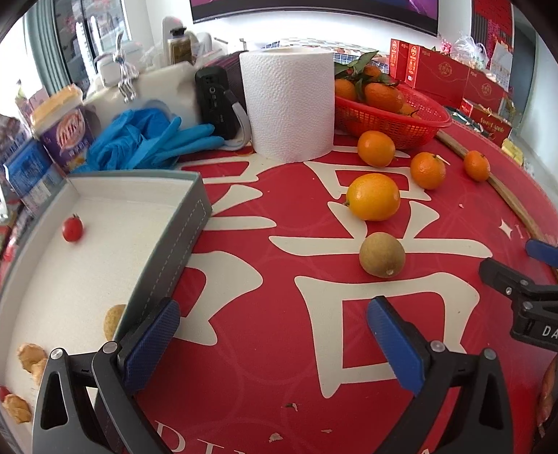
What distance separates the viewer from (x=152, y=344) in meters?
0.075

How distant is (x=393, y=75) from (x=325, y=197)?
1.515 m

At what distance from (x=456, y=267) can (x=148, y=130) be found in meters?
0.308

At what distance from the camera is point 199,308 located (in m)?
0.116

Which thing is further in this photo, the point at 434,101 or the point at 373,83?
the point at 434,101

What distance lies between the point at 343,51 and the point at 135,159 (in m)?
1.503

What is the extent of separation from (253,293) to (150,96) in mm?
222

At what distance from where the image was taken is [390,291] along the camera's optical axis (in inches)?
4.60

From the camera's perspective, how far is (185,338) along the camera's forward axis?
105 millimetres

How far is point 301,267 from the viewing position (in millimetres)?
131

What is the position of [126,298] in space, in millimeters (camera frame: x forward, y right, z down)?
(117, -101, 46)

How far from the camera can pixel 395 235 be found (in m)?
0.142

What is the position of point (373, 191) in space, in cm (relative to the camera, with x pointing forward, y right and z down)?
(13.1, 6.0, -2.2)

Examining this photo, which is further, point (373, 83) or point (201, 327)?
point (373, 83)

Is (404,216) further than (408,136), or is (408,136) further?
(408,136)

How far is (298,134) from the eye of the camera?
177 millimetres

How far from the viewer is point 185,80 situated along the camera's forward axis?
17.4 centimetres

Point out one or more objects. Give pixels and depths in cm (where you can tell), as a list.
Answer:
- brown kiwi (382, 255): 11.1 cm
- red basket (390, 120): 16.7 cm
- paper towel roll (289, 104): 15.5 cm
- cherry tomato (72, 227)
- grey tray (180, 220): 11.9 cm
- purple tub (66, 133)
